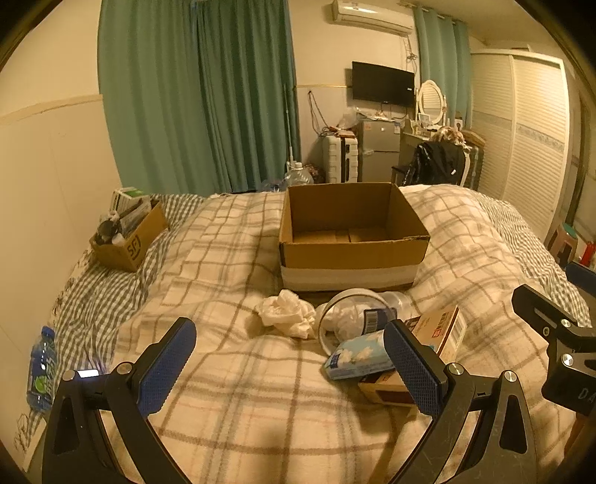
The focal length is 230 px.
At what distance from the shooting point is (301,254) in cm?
28.0

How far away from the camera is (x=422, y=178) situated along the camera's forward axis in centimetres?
131.3

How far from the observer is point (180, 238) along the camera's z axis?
0.437 m

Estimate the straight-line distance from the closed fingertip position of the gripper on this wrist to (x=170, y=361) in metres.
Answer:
0.073

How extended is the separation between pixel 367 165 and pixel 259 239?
181.3 centimetres

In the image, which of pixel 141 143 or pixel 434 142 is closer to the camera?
pixel 141 143

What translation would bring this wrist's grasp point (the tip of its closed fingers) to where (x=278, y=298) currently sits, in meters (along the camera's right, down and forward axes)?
(-0.013, 0.018, 0.142)

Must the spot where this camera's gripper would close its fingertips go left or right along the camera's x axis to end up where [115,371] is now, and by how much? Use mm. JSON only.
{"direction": "left", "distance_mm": 59}

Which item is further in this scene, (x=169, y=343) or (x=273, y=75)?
(x=273, y=75)

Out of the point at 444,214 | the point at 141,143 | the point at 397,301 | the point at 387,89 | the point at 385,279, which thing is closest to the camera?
the point at 397,301

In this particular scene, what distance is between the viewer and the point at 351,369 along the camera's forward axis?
181 mm

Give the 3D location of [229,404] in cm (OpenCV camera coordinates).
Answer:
(-4.9, 12.4, 15.5)

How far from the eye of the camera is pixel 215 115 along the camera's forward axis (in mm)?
1902

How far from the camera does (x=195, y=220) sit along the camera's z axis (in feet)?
1.635

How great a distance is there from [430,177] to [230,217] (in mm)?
1389

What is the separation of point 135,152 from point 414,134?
2322 millimetres

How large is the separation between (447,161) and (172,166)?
1.763 m

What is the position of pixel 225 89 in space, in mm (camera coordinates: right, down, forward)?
(-629, -1628, 1774)

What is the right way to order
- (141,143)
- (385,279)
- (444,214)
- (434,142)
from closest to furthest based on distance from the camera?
(385,279) → (444,214) → (141,143) → (434,142)

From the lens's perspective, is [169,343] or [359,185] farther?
[359,185]

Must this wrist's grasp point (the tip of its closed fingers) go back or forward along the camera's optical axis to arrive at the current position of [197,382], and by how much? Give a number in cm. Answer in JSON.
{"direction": "forward", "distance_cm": 4.2}

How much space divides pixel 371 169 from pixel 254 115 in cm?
127.4

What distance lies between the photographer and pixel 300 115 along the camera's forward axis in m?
1.992

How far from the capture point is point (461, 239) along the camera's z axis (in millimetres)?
333

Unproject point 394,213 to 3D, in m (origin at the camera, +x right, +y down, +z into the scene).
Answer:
(0.207, -0.080, 0.413)

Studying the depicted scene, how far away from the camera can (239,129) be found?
6.732ft

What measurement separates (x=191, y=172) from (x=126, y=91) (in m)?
0.899
